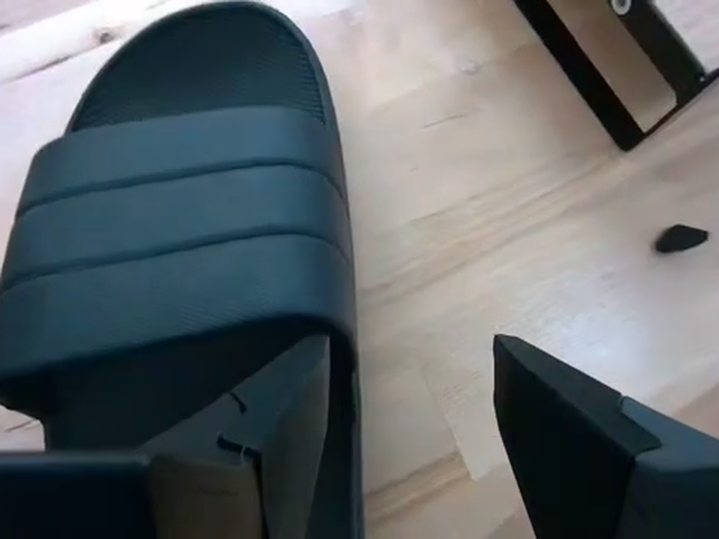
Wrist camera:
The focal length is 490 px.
[INFO] proximity winner the spot at (x=534, y=419) vs the spot at (x=586, y=117): The spot at (x=534, y=419).
[INFO] the spot at (x=436, y=74) depth estimate: 20.6 cm.
[INFO] the spot at (x=498, y=74) camera range: 20.5 cm.
[INFO] depth to the spot at (x=499, y=321): 18.5 cm.
[INFO] measured distance the spot at (x=498, y=74) to the spot at (x=499, y=321): 10.5 cm.
[INFO] the spot at (x=611, y=208) → the spot at (x=436, y=74) length: 9.2 cm.
[INFO] the spot at (x=0, y=255) distance from lens: 19.3 cm.
